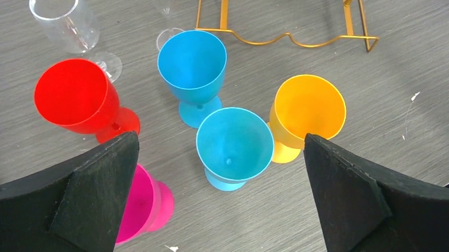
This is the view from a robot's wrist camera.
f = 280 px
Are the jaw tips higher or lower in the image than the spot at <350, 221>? Higher.
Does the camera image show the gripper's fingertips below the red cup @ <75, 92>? Yes.
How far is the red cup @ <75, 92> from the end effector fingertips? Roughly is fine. Approximately 30 centimeters.
